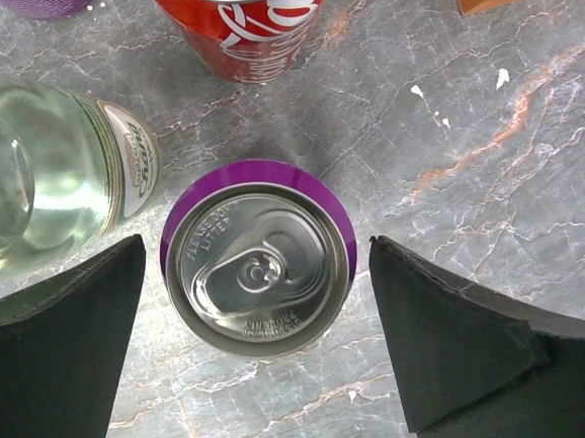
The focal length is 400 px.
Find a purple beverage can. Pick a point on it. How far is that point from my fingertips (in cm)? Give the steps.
Where the fingertips would meet: pixel (256, 250), depth ≈ 14.9 cm
Purple beverage can: pixel (259, 254), depth ≈ 11.3 cm
Forward = object depth - fingertip depth = 11.3 - 14.9 = -3.6 cm
Right of the fingertips ≈ 0.1 cm
Down from the fingertips ≈ -0.3 cm
Straight-line distance = sqrt(forward^2 + right^2 + down^2) = sqrt((-3.6)^2 + 0.1^2 + (-0.3)^2) = 3.6 cm
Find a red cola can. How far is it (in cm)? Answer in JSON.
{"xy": [246, 14], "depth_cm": 11.2}
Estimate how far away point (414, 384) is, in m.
0.108
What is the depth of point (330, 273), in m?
0.116
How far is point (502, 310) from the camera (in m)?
0.082
